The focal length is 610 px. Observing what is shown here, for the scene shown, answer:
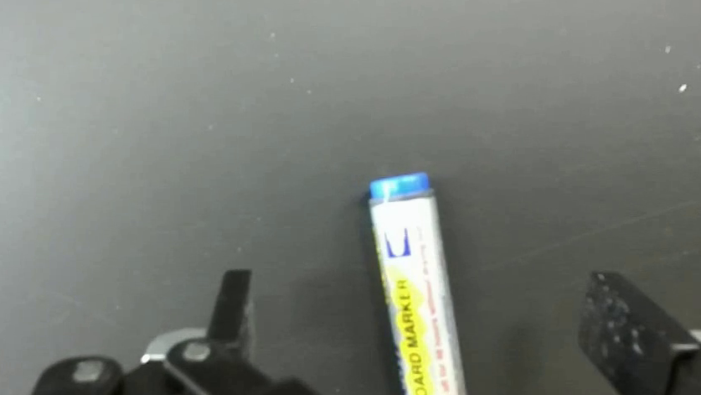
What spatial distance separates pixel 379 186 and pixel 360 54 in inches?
1.64

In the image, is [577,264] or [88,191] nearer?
[88,191]

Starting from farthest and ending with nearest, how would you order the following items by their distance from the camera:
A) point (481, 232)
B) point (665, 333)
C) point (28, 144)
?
point (481, 232)
point (28, 144)
point (665, 333)

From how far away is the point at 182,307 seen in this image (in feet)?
0.59

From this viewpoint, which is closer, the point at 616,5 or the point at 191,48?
the point at 191,48

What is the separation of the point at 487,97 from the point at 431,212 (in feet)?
0.14

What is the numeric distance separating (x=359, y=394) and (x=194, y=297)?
58mm

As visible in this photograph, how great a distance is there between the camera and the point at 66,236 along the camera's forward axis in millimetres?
174

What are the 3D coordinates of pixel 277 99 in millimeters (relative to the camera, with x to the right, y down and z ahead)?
(-22, -29, 185)

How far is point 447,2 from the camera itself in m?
0.20

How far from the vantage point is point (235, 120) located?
183 mm

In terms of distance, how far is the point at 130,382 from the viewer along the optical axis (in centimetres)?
11.0

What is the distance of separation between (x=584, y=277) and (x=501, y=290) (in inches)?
1.08

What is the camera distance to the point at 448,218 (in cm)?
19.3

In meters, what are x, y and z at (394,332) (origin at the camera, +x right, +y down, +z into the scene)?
(0.013, 0.040, 0.180)

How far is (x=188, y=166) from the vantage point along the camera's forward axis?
0.18 meters

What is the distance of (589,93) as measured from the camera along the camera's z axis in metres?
0.20

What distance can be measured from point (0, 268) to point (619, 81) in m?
0.20

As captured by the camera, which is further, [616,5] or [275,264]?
[616,5]

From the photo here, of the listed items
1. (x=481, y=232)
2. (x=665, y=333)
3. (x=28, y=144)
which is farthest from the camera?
(x=481, y=232)

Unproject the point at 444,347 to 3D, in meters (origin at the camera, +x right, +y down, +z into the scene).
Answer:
(0.027, 0.043, 0.177)

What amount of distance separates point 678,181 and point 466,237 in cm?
7.2

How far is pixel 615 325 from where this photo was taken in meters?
0.15
